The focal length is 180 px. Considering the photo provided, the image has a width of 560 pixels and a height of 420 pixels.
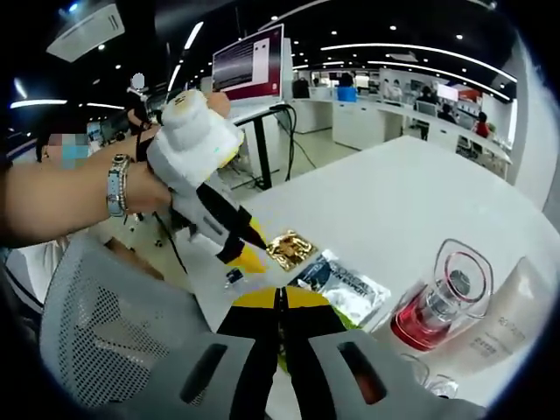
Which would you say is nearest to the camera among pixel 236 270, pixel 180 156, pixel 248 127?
pixel 180 156

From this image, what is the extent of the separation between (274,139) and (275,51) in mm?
1663

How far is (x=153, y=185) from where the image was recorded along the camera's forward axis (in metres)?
0.15

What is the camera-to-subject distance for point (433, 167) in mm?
480

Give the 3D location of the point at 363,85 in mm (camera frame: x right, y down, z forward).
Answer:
(2493, -3690, 4363)

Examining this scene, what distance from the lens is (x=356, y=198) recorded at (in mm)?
376

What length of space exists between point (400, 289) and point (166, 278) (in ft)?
4.54

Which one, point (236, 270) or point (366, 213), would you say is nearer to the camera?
point (236, 270)

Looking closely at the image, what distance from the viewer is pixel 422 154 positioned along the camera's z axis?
58.0cm

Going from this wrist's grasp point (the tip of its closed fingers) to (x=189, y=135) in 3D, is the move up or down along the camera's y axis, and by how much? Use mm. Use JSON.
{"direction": "up", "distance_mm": 106}

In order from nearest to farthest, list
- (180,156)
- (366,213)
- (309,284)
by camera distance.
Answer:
(180,156), (309,284), (366,213)

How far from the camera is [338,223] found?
321 millimetres

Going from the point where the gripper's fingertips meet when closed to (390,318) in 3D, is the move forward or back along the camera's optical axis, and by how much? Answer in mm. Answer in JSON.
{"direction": "back", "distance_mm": 48}

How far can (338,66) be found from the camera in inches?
164.13

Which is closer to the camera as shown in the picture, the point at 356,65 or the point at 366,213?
the point at 366,213

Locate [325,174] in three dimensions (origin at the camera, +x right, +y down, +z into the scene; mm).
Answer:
(117, -84, 476)

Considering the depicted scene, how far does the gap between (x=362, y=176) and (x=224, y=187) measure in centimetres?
37.0

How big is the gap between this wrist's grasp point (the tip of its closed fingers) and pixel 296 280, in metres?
0.12

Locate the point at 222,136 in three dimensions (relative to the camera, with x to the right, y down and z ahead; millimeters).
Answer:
(-47, -55, 135)

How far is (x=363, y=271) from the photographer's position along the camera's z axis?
0.23m

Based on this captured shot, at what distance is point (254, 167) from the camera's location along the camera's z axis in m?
1.99

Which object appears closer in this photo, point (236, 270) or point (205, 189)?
point (205, 189)

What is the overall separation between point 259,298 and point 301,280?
0.510 feet

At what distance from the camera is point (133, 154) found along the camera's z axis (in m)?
0.15

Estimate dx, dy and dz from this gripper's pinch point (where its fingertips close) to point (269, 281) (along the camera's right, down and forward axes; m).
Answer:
(-0.028, 0.048, 0.112)

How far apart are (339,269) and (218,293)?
17.3cm

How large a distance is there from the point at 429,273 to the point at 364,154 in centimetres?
47.6
